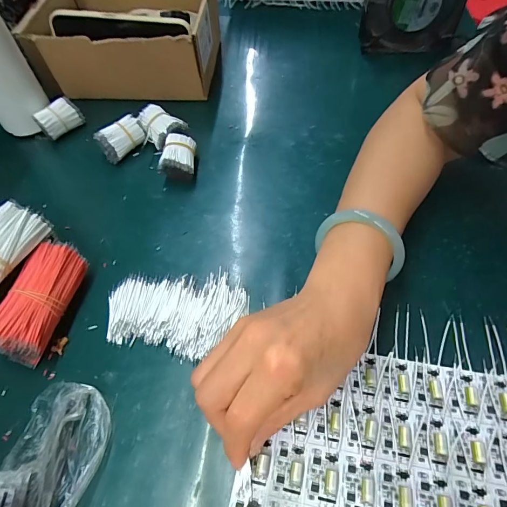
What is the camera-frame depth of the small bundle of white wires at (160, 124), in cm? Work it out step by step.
Opposite edges: (144, 107), (185, 132)
Real span across the view: about 5.7 cm
Span in pixels = sqrt((185 - 144)^2 + (132 - 107)^2) = 48 px
Focal length: about 360 px
Distance = focal length * real span / span in pixels = 360 * 5.7 / 48 = 42.8 cm
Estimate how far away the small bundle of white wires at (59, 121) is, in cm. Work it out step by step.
Opposite edges: (41, 130), (77, 107)
Real span across the view: about 5.3 cm
Span in pixels = sqrt((77 - 41)^2 + (130 - 107)^2) = 43 px
Distance = focal length * real span / span in pixels = 360 * 5.3 / 43 = 44.4 cm
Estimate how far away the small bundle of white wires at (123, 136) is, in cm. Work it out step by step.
Opposite edges: (102, 150), (141, 125)
Real span across the view: about 5.5 cm
Span in pixels = sqrt((141 - 102)^2 + (150 - 125)^2) = 46 px
Distance = focal length * real span / span in pixels = 360 * 5.5 / 46 = 43.0 cm
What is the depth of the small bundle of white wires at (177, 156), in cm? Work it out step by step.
Opposite edges: (183, 134), (177, 170)
Real span across the view: about 4.0 cm
Span in pixels = sqrt((183 - 177)^2 + (170 - 134)^2) = 36 px
Distance = focal length * real span / span in pixels = 360 * 4.0 / 36 = 40.0 cm
